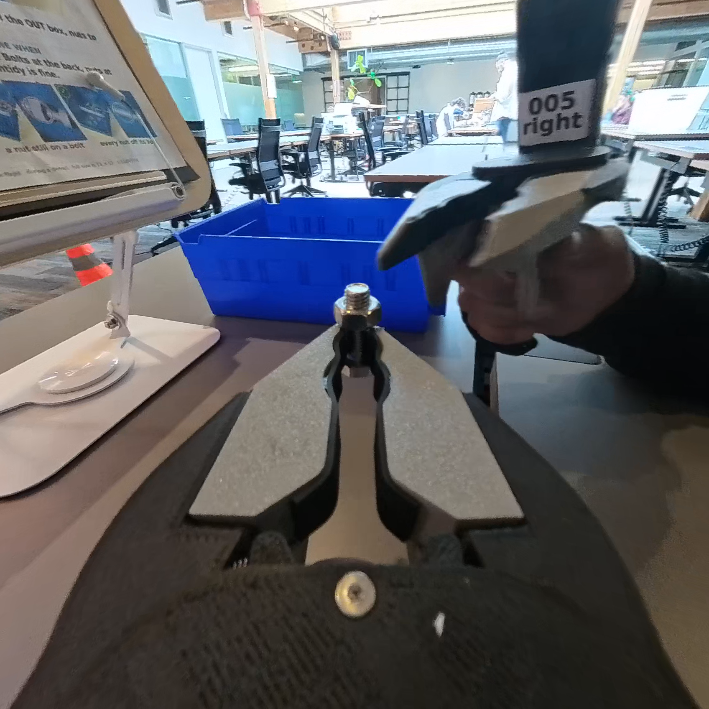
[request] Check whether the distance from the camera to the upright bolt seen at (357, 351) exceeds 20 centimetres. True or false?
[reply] False.
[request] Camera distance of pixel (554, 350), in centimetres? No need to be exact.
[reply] Approx. 33 centimetres.
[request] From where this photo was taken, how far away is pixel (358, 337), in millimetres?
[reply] Approx. 129 millimetres.
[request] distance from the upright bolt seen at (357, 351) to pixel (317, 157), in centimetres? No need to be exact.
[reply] Approx. 496 centimetres.
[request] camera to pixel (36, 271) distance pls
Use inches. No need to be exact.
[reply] Approx. 114 inches.
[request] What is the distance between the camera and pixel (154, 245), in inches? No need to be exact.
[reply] Approx. 127 inches.
